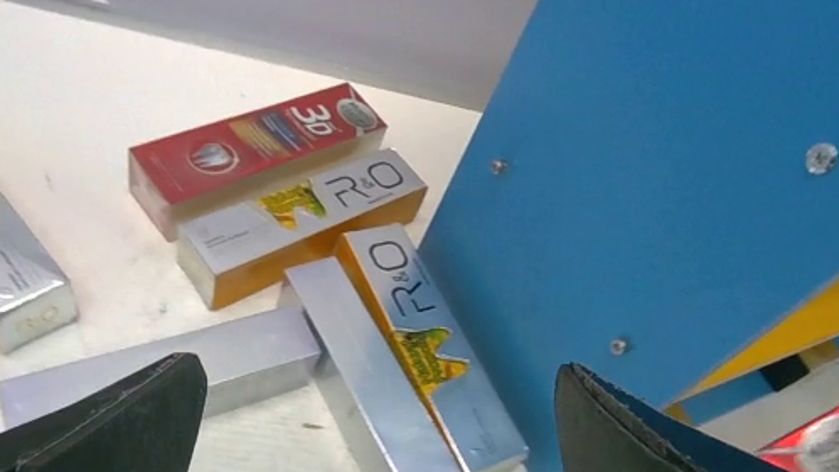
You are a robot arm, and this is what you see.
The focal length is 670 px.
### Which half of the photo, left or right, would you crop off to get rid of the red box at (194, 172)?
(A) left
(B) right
A

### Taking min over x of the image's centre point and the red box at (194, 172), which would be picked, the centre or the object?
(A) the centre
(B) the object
B

